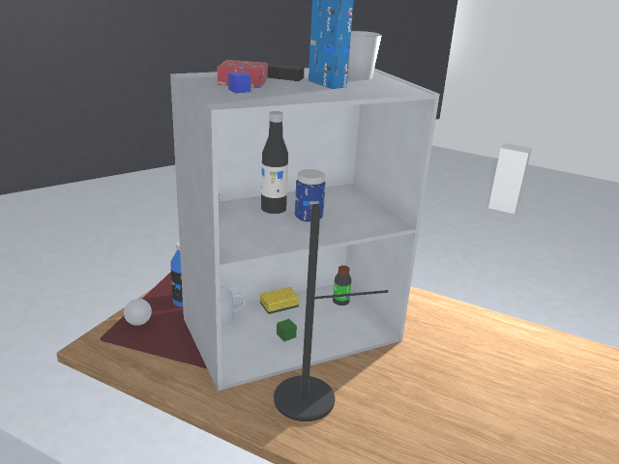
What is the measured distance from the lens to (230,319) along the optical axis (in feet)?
4.873

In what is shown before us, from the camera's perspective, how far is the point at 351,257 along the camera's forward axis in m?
1.638

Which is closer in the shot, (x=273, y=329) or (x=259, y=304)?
(x=273, y=329)

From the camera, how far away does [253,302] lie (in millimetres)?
1583

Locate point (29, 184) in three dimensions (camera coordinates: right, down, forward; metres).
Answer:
(-2.094, -0.358, 4.391)

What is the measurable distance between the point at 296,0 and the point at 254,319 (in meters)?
4.216

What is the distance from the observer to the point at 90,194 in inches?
172.78

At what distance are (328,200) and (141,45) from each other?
140.03 inches

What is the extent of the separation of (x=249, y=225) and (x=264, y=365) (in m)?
0.327

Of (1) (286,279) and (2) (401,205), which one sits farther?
(1) (286,279)

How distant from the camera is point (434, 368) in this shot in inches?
54.67

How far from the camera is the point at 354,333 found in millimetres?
1479

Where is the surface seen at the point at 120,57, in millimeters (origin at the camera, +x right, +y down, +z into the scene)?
(-1420, -1311, 4411)

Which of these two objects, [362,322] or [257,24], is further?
[257,24]

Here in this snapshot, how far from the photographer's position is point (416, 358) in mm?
1421

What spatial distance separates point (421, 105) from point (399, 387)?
24.56 inches

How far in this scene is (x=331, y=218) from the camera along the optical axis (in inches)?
53.48
